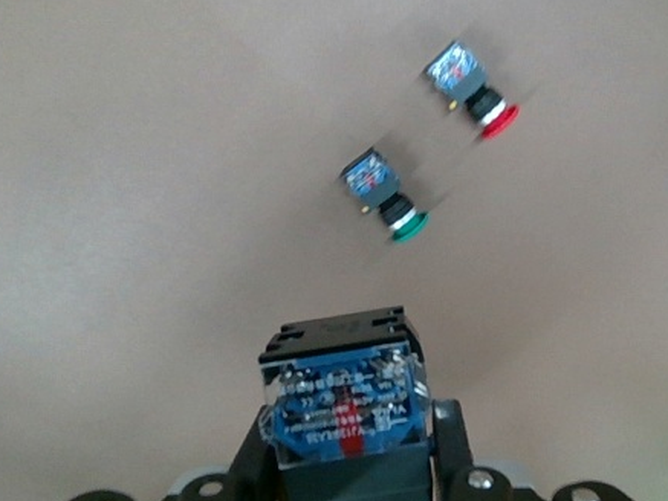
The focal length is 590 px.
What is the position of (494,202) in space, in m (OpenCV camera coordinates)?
(0.142, -0.043, 0.511)

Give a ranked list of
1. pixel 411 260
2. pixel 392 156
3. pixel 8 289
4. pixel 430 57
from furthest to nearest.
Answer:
pixel 8 289 → pixel 411 260 → pixel 392 156 → pixel 430 57

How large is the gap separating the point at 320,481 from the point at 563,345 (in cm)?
48.7

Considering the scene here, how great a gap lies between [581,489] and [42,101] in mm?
521

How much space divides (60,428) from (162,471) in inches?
4.42

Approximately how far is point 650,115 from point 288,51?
30.8 centimetres

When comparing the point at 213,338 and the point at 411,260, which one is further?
the point at 213,338

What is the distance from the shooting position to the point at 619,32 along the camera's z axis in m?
0.445

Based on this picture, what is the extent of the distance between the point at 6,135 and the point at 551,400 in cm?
56.0

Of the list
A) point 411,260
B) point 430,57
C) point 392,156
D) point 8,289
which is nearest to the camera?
point 430,57

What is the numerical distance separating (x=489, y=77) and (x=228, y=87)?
0.215m

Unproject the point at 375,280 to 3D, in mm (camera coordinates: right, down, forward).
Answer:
(39, 27, 551)

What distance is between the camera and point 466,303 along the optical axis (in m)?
0.553

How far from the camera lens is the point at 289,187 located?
1.711 feet

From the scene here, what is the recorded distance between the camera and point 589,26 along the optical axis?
445 mm

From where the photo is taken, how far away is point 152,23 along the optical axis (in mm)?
476

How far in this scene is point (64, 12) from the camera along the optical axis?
478 millimetres

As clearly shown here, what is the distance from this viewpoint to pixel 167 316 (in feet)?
1.918

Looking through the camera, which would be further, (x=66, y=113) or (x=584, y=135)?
(x=66, y=113)

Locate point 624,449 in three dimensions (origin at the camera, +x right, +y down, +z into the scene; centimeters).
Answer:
(30.9, 21.3, 60.8)

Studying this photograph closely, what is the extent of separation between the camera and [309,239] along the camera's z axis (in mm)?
540

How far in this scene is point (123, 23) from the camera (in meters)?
0.478

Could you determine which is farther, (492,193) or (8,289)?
(8,289)
